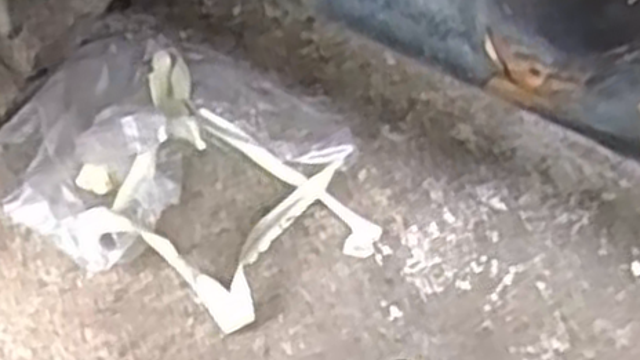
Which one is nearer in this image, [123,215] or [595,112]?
[595,112]

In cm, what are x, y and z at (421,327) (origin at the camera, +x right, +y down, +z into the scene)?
(6.7, 9.8, 70.0)

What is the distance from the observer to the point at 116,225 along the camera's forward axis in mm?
660

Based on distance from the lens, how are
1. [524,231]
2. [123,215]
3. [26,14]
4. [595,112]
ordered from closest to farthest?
[595,112]
[26,14]
[123,215]
[524,231]

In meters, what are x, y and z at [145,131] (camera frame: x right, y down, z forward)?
(-0.103, -0.029, 0.619)

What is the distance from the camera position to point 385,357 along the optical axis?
69.2 centimetres

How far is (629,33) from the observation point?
0.813ft

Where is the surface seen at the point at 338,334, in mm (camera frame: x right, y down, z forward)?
(12, 102, 697)

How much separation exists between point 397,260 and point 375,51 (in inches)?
6.54

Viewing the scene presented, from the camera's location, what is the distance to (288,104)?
2.525 feet

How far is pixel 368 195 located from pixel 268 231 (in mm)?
85

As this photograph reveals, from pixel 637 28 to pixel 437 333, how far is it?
1.549 ft

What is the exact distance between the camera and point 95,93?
0.706 meters

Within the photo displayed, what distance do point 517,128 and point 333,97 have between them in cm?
13.8

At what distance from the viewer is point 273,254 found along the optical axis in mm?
718

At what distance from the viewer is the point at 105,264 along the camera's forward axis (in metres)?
0.703

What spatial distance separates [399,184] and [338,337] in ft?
0.403

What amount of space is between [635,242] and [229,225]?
0.923 feet

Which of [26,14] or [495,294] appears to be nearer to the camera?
[26,14]

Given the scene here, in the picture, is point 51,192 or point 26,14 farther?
point 51,192

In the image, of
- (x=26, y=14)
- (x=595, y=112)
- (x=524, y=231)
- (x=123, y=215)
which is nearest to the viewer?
(x=595, y=112)

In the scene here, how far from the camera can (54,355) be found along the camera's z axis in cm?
68.2

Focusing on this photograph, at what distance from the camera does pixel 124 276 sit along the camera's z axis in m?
0.709
